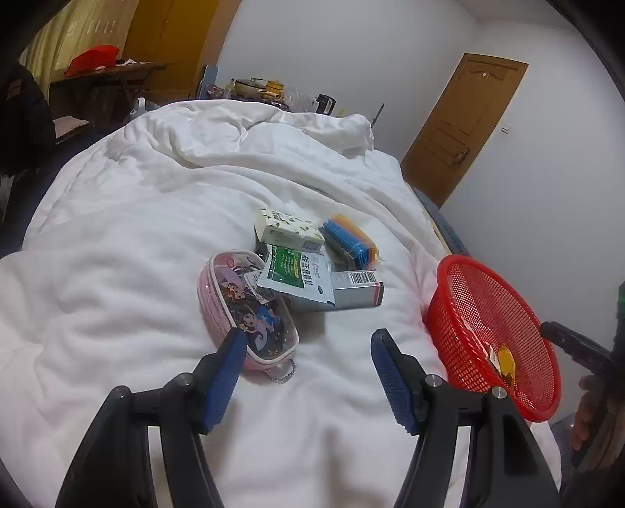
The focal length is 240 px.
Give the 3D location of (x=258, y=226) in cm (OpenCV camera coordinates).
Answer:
(-5.6, -4.7, 25.8)

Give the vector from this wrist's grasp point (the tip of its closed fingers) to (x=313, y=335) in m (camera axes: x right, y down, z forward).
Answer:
(0.005, 0.027, 0.090)

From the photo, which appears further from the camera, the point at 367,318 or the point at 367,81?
the point at 367,81

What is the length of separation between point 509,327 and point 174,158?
2.653 ft

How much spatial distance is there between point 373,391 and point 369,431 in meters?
0.037

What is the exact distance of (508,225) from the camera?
116.7 centimetres

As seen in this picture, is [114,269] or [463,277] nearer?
[114,269]

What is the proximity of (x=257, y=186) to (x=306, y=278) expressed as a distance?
172 millimetres

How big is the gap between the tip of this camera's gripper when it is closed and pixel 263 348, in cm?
5.3

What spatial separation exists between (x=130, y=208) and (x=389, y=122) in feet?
8.714

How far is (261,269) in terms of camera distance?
20.8 cm

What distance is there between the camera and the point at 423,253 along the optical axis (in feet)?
1.470

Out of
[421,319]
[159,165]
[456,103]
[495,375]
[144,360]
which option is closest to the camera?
[144,360]

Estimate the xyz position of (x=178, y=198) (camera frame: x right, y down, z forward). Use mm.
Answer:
(-143, -78, 227)

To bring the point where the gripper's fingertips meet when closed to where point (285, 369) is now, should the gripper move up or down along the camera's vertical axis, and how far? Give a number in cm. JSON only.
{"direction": "down", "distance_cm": 5.0}

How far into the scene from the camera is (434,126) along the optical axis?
195.6 centimetres

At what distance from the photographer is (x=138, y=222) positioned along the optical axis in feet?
0.576

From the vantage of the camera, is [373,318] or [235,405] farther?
[373,318]

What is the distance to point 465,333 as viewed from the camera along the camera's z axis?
0.700 feet

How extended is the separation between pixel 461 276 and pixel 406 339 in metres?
0.239

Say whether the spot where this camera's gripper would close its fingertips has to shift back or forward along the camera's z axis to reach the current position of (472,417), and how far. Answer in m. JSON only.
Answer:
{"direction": "back", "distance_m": 0.073}

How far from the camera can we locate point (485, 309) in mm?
400

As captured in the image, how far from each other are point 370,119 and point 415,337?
2.506m

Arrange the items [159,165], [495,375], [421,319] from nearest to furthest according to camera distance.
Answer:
1. [495,375]
2. [421,319]
3. [159,165]

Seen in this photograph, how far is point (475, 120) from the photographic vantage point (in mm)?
1420

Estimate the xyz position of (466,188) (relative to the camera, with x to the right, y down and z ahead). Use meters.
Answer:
(1.280, -0.659, 1.558)

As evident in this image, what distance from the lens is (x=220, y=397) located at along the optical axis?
0.077 metres
